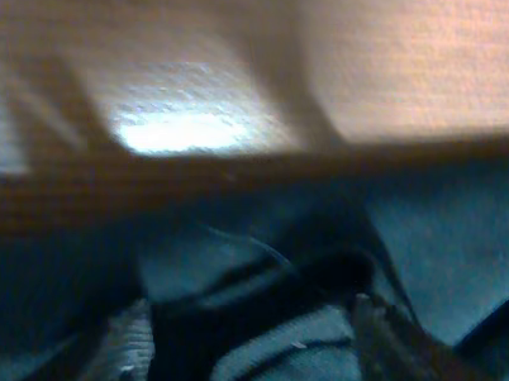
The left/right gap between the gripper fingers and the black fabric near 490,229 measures 8cm to the right.
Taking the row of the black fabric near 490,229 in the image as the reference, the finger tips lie below it.
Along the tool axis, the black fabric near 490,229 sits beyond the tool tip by 4cm.
